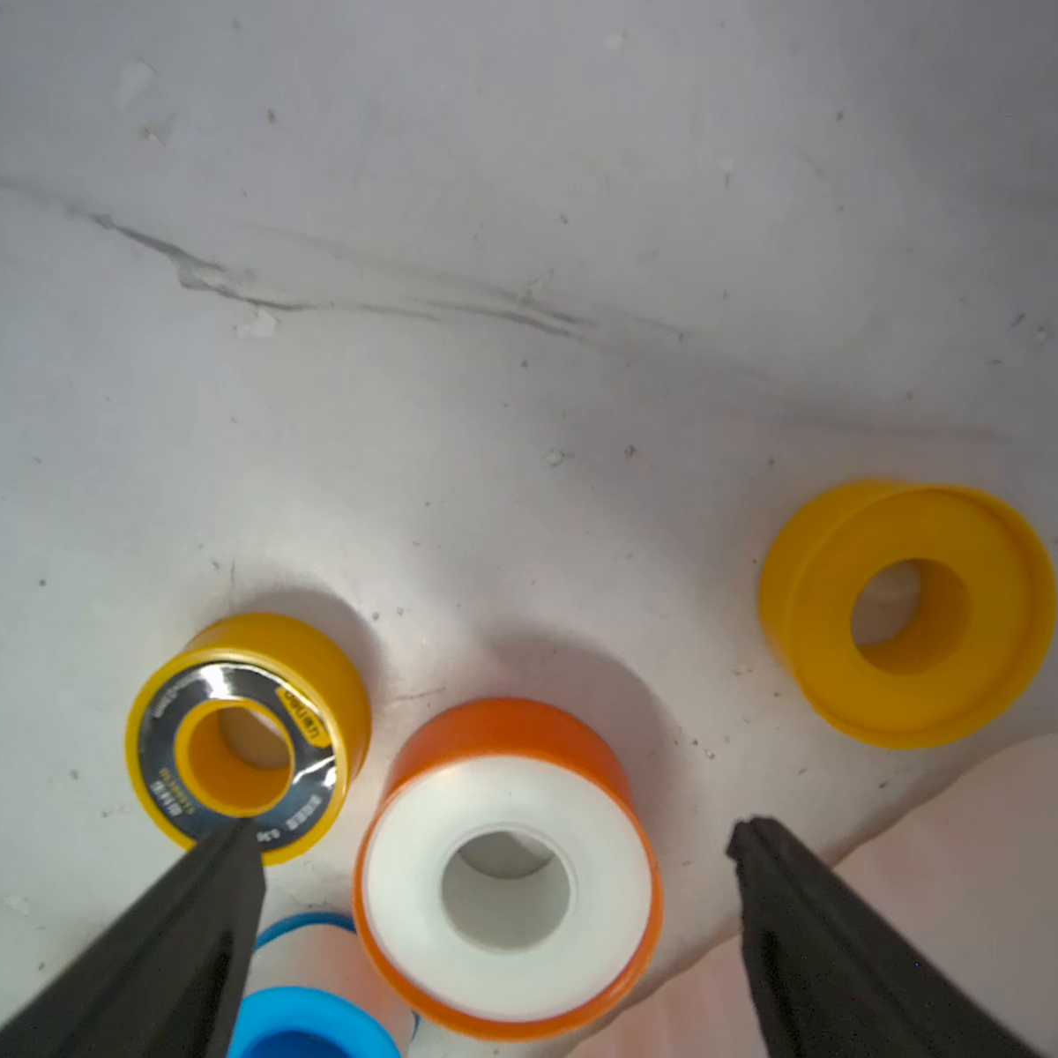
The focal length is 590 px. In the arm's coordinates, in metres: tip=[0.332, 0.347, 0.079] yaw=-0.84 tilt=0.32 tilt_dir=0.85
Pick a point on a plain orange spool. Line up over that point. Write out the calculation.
Plain orange spool: pixel (500, 725)
Going straight down, the gripper lands at: (498, 716)
Gap right in the image ~ 0.001 m
Gap up in the image ~ -0.003 m
Image right, in the arm's axes = (cos(yaw), sin(yaw)) = (cos(-0.84), sin(-0.84)) = (0.667, -0.745)
Image up, in the arm's axes = (-sin(yaw), cos(yaw)) = (0.745, 0.667)
Move = gap right * image right + gap up * image up = 0.001 * (0.667, -0.745) + (-0.003) * (0.745, 0.667) = (-0.002, -0.003) m
Target = tip + move = (0.332, 0.347) + (-0.002, -0.003) = (0.330, 0.344) m
Distance to move = sqrt((-0.002)**2 + (-0.003)**2) = 0.004 m
Lined up already (within 0.02 m)? 0.004 < 0.02, so yes
